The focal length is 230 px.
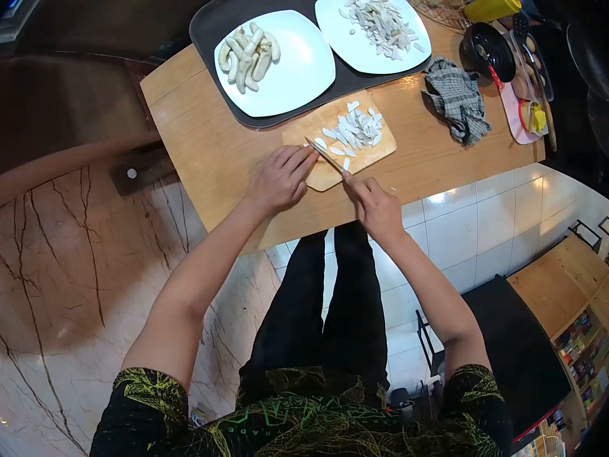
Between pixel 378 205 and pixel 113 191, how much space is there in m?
0.599

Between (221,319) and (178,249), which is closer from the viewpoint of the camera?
(178,249)

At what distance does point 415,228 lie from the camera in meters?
1.222

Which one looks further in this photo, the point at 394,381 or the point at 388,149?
the point at 394,381

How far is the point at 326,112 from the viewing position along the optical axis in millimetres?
416

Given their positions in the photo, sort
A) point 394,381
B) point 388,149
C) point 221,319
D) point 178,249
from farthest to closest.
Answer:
point 394,381 > point 221,319 > point 178,249 > point 388,149

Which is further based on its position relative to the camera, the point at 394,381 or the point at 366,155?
the point at 394,381

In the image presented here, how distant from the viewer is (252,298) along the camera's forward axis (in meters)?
0.972

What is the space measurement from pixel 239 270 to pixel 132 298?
0.566 m

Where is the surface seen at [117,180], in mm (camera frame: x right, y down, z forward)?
(-463, -128, 438)

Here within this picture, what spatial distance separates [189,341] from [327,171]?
15.40 inches

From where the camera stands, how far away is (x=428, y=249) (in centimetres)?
122.5

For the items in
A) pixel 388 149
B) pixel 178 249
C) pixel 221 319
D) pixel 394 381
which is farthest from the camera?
pixel 394 381

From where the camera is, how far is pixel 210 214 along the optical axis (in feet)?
1.742

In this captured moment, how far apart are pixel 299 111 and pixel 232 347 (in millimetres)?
733

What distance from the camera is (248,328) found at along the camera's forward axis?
2.769 ft

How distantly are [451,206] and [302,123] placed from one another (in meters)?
1.067

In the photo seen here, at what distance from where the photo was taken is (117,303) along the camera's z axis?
361mm

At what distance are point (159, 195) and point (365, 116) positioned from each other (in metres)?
0.603

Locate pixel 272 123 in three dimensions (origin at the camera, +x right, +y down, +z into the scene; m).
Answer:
(-0.059, -0.207, 0.424)

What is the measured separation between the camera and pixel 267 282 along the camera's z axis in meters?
1.174

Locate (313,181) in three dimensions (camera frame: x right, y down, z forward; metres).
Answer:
(0.019, -0.097, 0.478)

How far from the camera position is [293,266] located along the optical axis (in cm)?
77.9
